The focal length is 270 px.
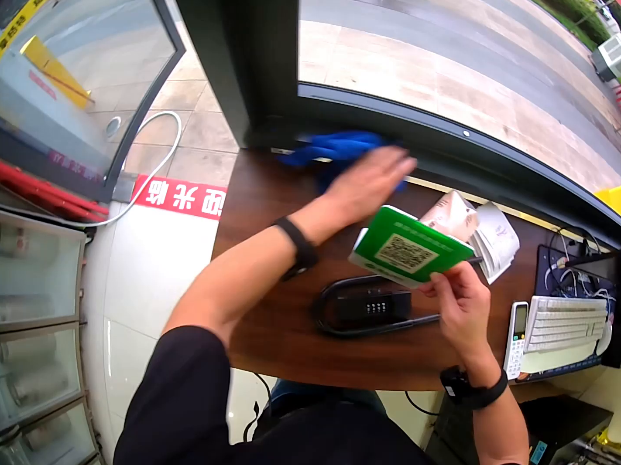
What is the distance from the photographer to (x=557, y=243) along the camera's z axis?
1.517ft

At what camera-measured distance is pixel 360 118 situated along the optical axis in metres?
0.438

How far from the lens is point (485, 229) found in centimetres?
44.3

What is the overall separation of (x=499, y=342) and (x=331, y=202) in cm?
46.1

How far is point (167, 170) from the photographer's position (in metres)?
1.435

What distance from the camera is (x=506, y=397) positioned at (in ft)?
0.795

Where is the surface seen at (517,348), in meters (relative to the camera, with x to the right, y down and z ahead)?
(0.440, 0.250, 0.407)

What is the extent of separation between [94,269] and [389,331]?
162.5 centimetres

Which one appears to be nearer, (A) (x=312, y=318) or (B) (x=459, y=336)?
(B) (x=459, y=336)

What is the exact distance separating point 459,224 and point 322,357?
321 millimetres

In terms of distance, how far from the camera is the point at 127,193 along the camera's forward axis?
1303 millimetres

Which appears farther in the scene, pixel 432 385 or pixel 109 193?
pixel 109 193

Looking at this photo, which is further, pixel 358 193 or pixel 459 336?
pixel 358 193

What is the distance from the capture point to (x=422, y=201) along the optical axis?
1.510ft

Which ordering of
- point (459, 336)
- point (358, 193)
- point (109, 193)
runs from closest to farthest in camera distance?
point (459, 336) < point (358, 193) < point (109, 193)

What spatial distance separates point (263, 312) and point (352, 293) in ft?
0.484

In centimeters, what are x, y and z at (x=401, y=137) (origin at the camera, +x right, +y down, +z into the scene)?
(15.8, -17.0, 43.3)

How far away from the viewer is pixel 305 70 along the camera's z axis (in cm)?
162.3

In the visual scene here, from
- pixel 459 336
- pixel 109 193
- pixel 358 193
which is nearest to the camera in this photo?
pixel 459 336

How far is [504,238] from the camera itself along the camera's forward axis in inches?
17.35

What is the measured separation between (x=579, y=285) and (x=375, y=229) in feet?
2.242

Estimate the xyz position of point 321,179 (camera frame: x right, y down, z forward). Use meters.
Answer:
(0.019, -0.097, 0.487)

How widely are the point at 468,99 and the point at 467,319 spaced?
205.7 centimetres
